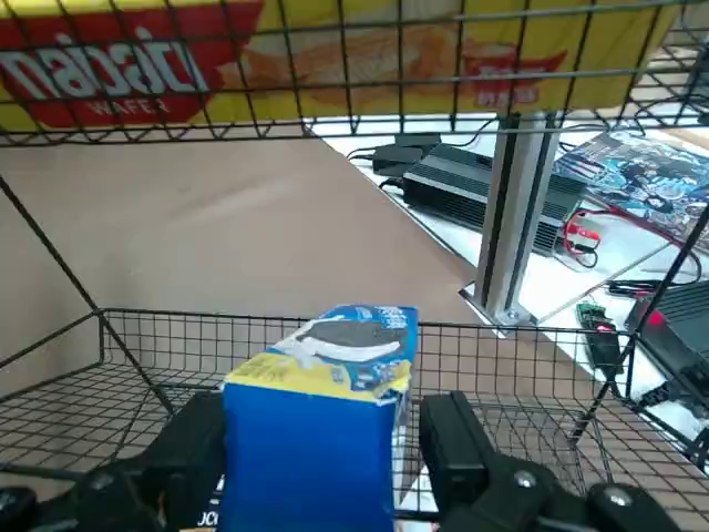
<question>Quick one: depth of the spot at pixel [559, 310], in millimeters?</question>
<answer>518</answer>
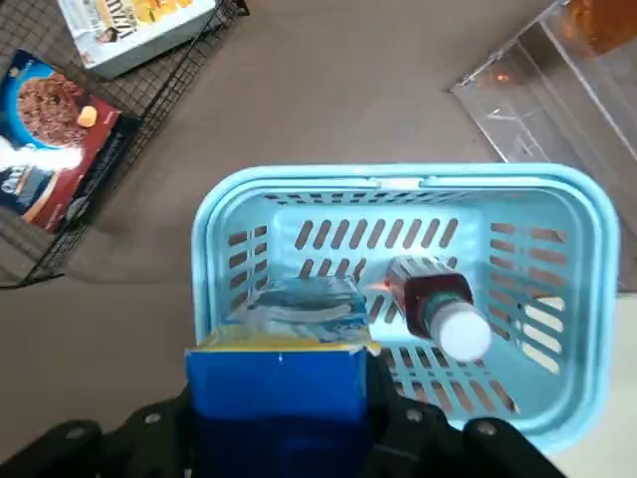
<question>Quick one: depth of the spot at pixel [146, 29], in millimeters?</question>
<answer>402</answer>
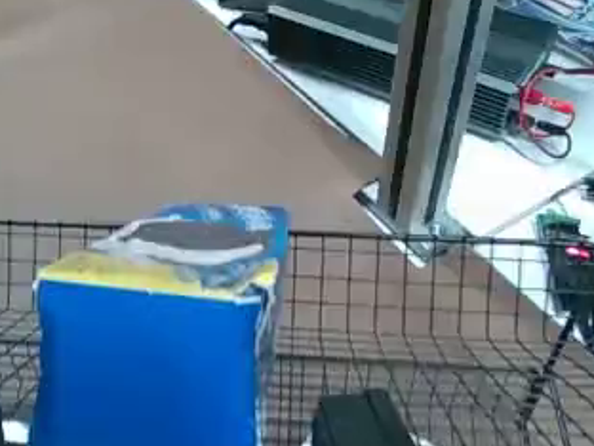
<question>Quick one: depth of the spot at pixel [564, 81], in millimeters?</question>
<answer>712</answer>
